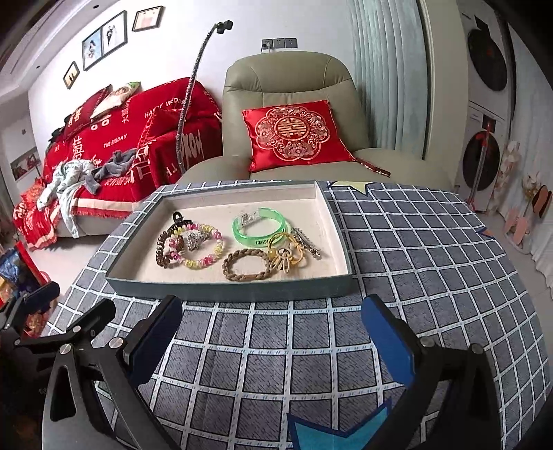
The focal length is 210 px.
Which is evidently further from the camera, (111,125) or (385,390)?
(111,125)

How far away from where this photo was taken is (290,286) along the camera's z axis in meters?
0.194

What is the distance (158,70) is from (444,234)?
205.6 centimetres

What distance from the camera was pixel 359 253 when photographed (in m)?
0.255

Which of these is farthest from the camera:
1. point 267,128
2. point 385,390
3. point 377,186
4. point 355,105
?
point 355,105

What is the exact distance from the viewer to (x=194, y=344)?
0.178 m

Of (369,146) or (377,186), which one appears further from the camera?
(369,146)

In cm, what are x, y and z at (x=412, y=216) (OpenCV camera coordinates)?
(24.5, -3.4, 31.0)

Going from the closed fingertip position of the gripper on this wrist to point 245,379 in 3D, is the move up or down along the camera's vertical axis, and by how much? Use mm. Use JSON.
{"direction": "down", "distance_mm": 85}

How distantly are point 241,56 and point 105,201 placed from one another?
4.438 feet

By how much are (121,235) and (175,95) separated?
52.17 inches

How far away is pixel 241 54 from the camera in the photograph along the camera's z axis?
44.58 inches

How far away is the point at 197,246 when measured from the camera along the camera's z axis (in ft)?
0.930

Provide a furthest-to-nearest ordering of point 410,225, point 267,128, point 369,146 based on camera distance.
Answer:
point 369,146, point 267,128, point 410,225

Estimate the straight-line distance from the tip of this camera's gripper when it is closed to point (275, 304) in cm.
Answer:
8.9

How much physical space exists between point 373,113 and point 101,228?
1.827 m

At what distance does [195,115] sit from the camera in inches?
46.72

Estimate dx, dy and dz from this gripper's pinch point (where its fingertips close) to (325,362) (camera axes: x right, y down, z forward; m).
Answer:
(0.046, 0.072, 0.027)

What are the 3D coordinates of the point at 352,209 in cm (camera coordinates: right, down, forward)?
(13.7, -4.5, 33.7)

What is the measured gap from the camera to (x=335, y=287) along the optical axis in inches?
7.78

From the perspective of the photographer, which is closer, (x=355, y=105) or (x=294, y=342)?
(x=294, y=342)

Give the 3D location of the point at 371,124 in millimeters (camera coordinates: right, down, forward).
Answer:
(605, -677, 1052)

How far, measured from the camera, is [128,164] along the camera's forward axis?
960mm

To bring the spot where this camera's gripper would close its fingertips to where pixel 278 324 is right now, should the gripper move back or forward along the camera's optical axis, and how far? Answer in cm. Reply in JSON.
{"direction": "forward", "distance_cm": 6.3}

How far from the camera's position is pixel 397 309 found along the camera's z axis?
0.607ft

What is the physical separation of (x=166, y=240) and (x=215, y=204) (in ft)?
0.374

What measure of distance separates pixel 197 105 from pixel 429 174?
55.38 inches
